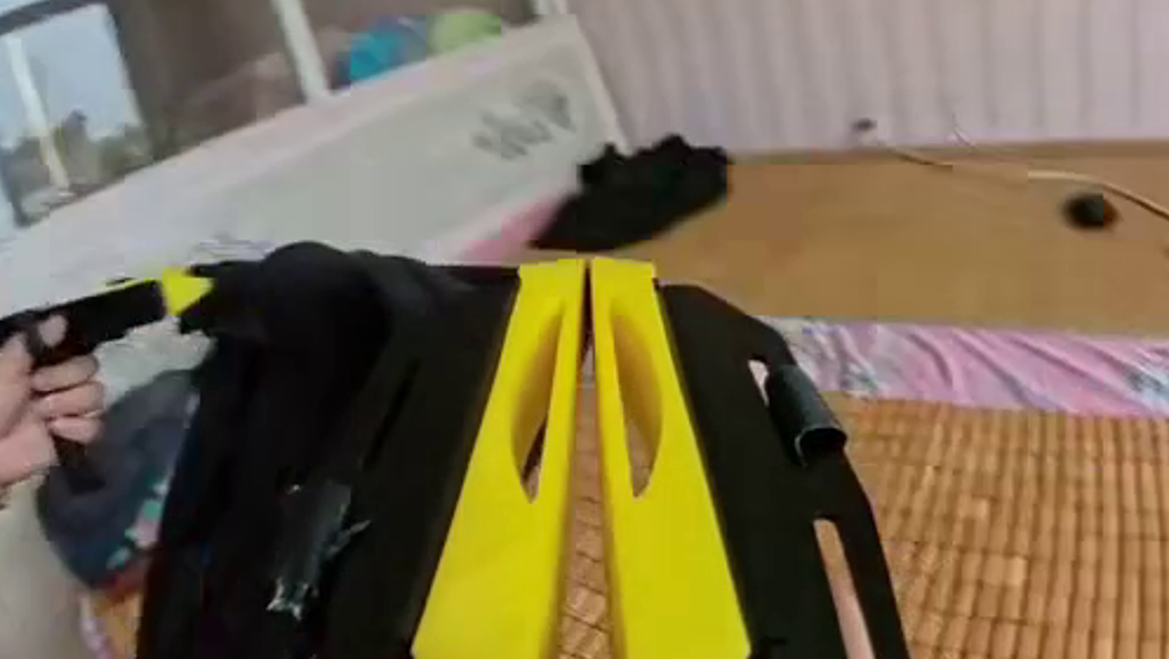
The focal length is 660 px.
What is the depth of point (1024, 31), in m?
1.29
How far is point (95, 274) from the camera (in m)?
1.02
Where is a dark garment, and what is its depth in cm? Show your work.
Location: (626, 196)
Edges: (559, 210), (729, 173)
Span in pixels = √((729 - 559)² + (210 - 173)²) = 174 px
Physical span ≈ 44.9 cm
Distance = focal length × physical span / span in pixels = 660 × 44.9 / 174 = 170.3 cm
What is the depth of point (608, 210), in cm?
162.3
